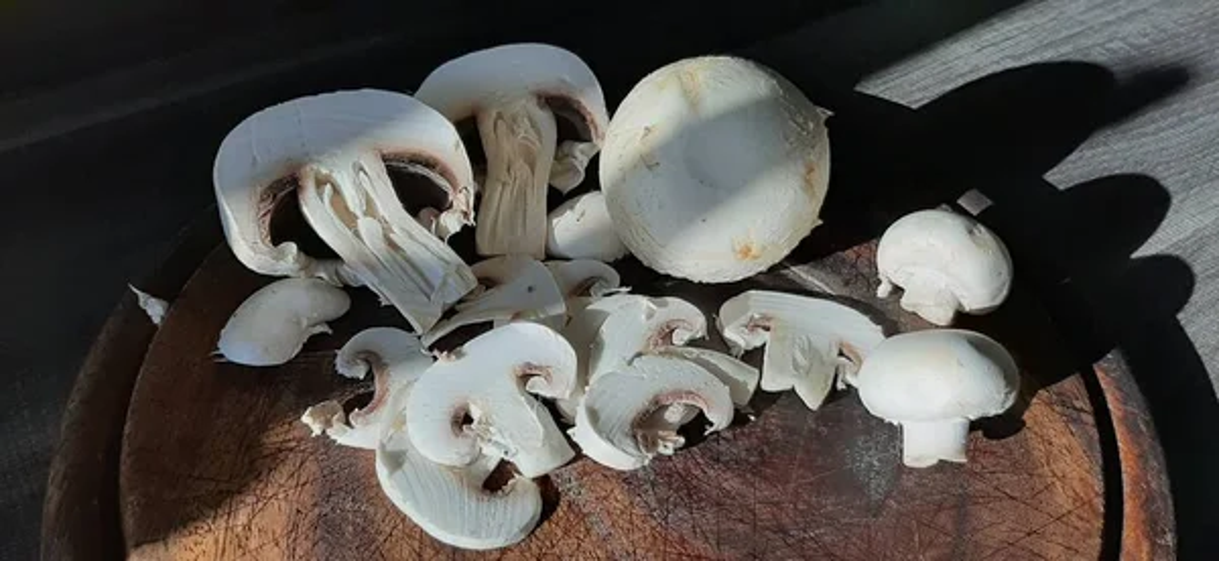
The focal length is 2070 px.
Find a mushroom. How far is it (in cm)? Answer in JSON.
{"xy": [350, 196], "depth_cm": 59.3}
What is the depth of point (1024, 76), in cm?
72.8
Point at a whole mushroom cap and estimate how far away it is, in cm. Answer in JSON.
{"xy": [714, 169], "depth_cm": 55.7}
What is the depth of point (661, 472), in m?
0.567
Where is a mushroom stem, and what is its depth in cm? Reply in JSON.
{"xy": [380, 236], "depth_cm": 59.3}
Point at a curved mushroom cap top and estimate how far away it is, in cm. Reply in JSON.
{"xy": [315, 143], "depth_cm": 59.1}
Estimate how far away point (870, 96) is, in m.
0.711
